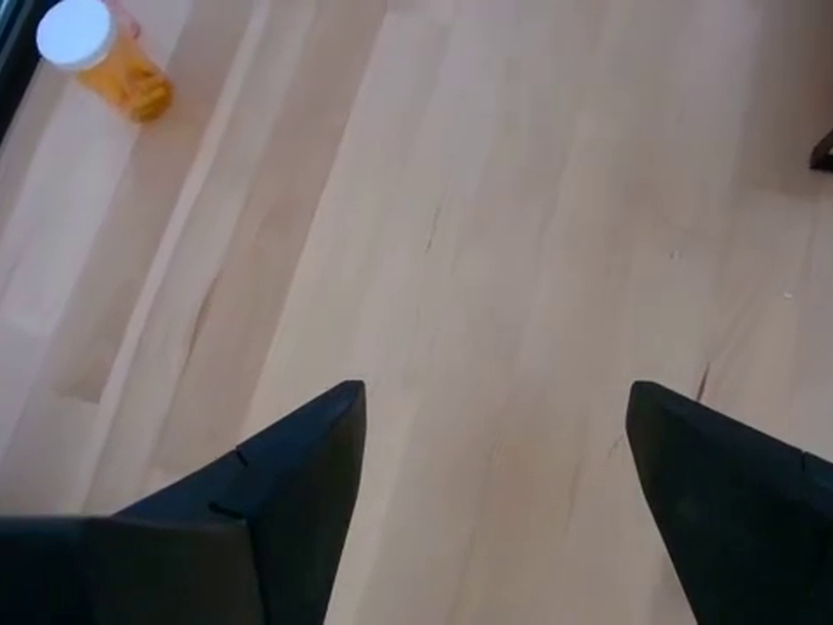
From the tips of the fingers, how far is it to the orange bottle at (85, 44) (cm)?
34.5
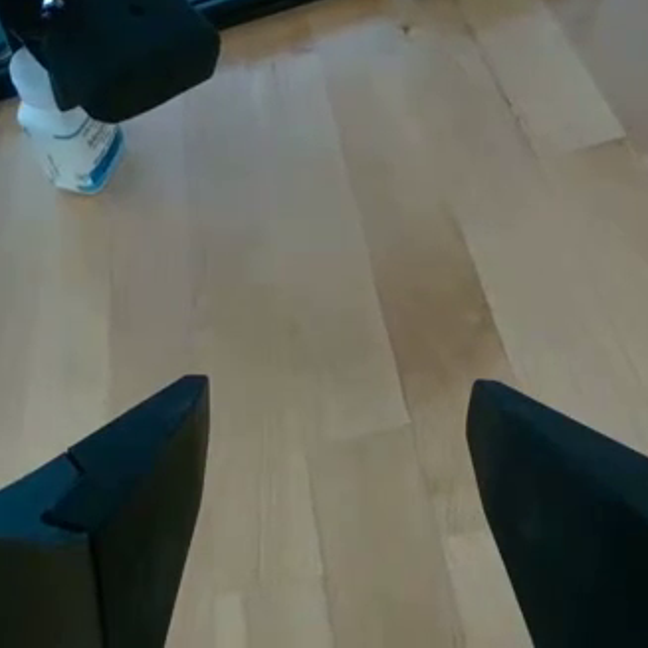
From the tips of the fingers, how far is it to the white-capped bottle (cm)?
30.6
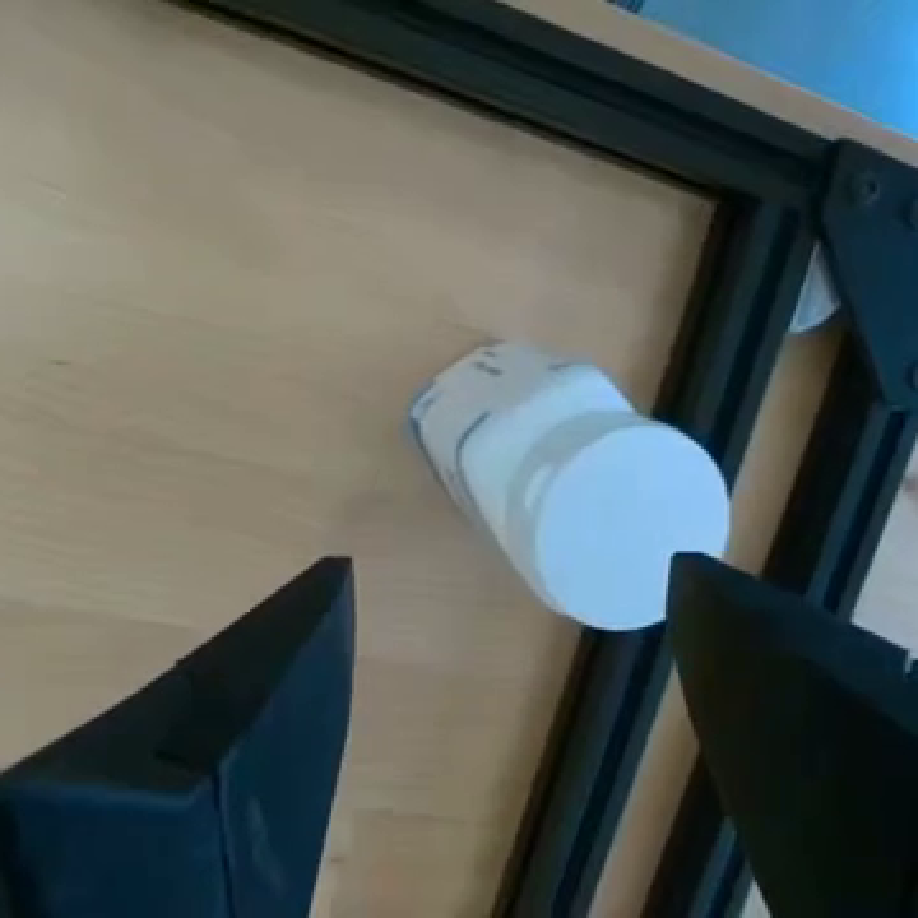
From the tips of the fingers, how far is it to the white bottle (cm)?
4.6
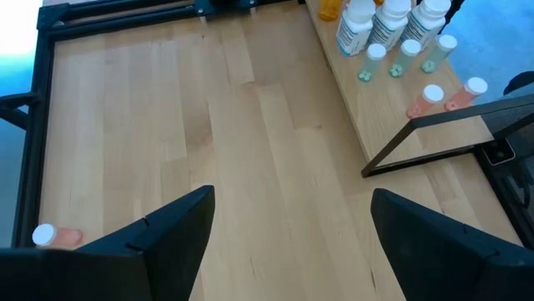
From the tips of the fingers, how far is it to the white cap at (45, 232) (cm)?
40.0
